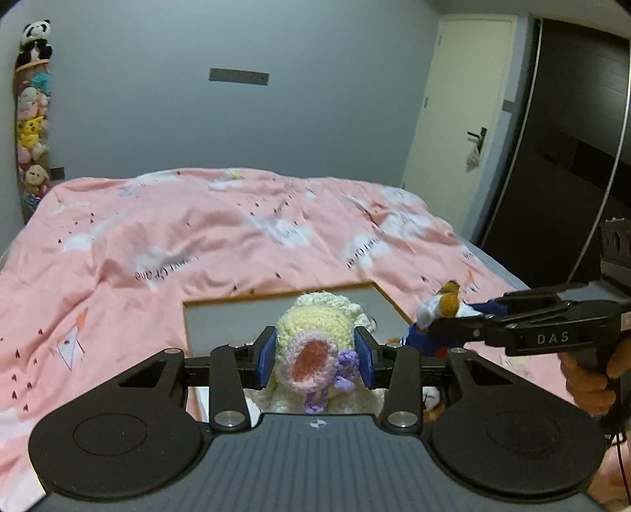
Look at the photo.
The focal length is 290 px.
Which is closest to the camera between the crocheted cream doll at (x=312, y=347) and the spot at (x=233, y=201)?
the crocheted cream doll at (x=312, y=347)
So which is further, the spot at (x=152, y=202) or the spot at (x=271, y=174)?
the spot at (x=271, y=174)
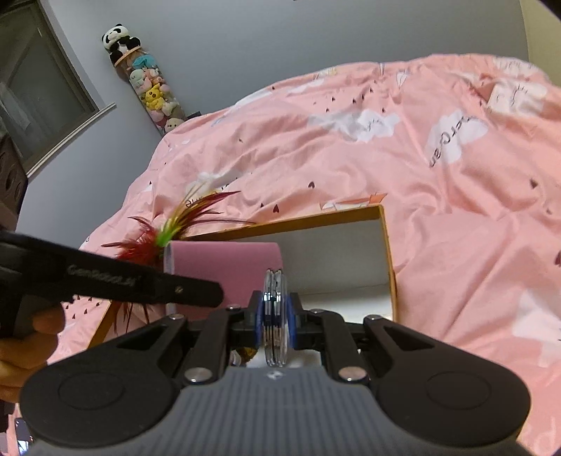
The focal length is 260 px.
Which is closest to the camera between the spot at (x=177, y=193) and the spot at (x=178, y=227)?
the spot at (x=178, y=227)
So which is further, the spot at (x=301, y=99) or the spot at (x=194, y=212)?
the spot at (x=301, y=99)
